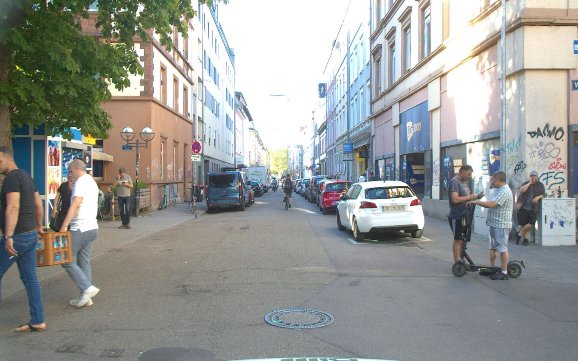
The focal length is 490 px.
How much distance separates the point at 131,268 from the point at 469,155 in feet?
35.4

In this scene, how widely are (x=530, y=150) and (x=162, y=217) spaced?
1374cm

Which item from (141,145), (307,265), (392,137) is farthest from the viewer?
(392,137)

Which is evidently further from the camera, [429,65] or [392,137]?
[392,137]

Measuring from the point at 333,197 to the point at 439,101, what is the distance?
7.04 m

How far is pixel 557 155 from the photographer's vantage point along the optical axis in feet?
37.9

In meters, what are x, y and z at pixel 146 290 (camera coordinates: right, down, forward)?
(-2.06, 1.52, 6.82)

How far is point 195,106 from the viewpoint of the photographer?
114ft

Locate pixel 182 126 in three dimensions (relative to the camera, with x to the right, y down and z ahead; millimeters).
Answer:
(-6808, -2984, 29873)

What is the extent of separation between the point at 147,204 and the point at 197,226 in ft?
24.4

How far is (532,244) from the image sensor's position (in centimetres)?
1100

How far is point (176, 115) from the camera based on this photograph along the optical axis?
28.0 meters

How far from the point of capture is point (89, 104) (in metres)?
11.4

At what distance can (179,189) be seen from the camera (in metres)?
29.0

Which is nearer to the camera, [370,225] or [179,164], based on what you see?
[370,225]

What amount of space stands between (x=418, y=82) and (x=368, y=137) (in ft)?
37.9

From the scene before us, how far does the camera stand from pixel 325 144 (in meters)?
63.8

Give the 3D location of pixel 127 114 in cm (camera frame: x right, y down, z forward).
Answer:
(-780, -285, 2285)

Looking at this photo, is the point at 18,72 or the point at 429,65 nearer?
the point at 18,72

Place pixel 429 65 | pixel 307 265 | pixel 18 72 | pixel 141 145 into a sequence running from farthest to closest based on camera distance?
1. pixel 141 145
2. pixel 429 65
3. pixel 18 72
4. pixel 307 265

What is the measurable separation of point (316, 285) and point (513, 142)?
7.61m

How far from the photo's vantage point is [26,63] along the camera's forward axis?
1092 centimetres

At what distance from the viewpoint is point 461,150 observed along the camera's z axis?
1567cm
